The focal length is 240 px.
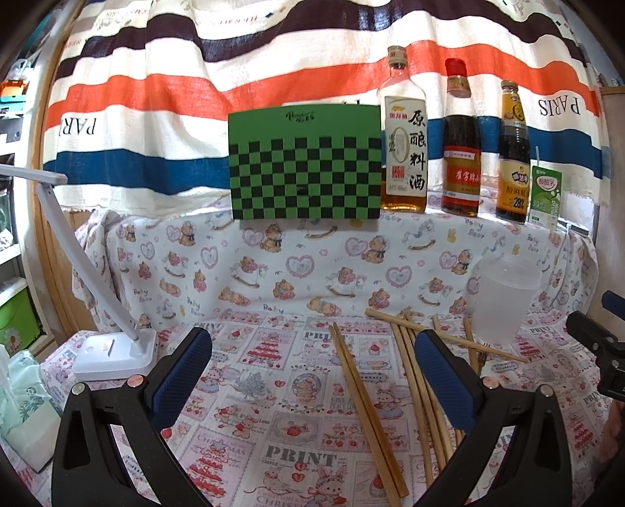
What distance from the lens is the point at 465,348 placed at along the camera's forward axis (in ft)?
0.788

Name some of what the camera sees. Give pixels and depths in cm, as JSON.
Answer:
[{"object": "green checkered box", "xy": [305, 164], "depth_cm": 24.4}, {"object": "white desk lamp", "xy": [113, 351], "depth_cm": 20.5}, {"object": "translucent plastic cup", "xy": [504, 298], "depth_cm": 21.5}]

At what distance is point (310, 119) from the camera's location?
0.224 metres

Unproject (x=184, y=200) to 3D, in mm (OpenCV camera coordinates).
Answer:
(-200, -96, 333)

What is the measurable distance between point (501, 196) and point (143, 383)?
1.474 ft

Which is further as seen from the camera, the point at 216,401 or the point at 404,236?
the point at 404,236

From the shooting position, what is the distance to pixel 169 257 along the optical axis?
0.328 meters

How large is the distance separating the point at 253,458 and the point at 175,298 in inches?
11.82

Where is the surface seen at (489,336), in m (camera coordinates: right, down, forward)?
(0.234, 0.100, 0.240)

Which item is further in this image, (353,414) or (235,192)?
(235,192)

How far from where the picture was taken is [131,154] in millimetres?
268

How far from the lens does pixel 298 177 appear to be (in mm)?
251

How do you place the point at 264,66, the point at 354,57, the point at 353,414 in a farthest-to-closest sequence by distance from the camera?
the point at 354,57, the point at 264,66, the point at 353,414

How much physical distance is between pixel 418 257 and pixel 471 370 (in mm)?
249

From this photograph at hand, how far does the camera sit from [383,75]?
295mm

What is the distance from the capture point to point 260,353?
257mm

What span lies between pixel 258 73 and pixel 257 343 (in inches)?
14.56

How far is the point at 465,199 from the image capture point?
0.285m
